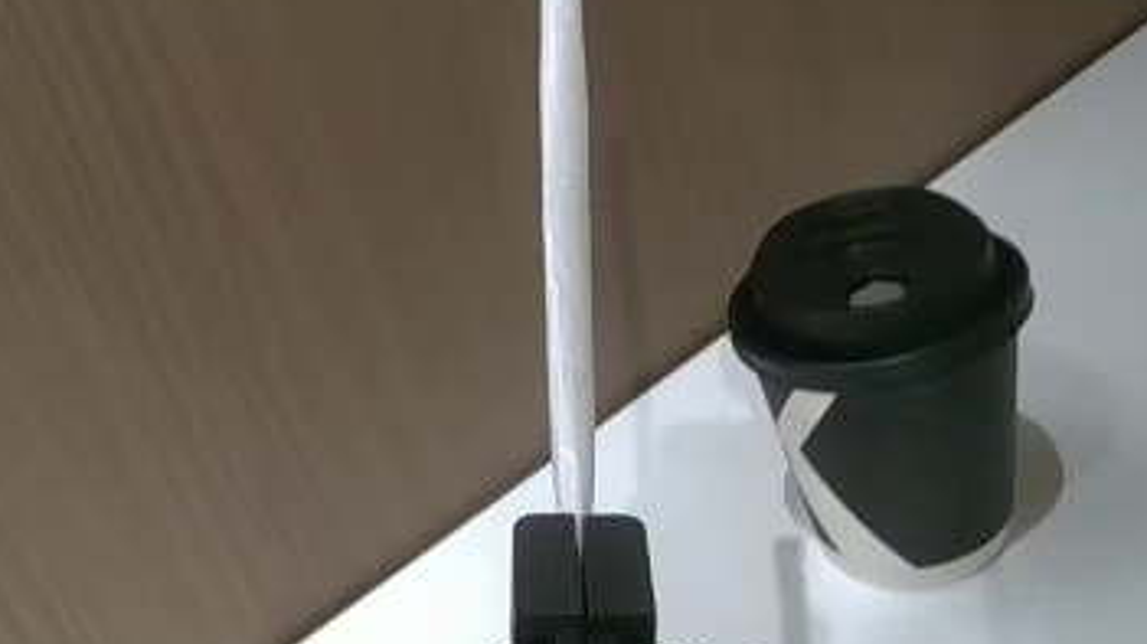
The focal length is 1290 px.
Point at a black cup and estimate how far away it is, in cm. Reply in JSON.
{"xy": [877, 308], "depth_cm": 35.8}
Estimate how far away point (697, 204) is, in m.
0.560
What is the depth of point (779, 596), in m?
0.424
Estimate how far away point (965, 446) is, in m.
0.376
